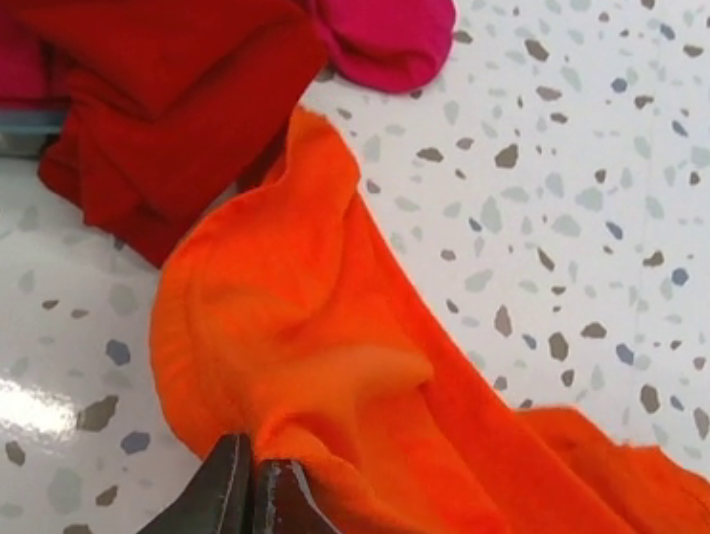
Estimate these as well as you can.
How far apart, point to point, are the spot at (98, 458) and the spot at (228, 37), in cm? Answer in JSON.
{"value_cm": 22.3}
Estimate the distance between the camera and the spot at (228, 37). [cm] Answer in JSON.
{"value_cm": 36.2}
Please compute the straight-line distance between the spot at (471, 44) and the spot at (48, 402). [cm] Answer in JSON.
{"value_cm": 38.8}
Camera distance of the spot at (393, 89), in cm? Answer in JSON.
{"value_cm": 52.4}
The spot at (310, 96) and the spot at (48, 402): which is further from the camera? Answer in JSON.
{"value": "spot at (310, 96)"}
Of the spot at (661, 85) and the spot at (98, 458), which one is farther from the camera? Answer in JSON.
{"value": "spot at (661, 85)"}
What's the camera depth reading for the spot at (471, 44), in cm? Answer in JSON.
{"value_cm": 56.9}
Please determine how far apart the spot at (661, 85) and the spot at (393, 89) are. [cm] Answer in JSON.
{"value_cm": 23.0}
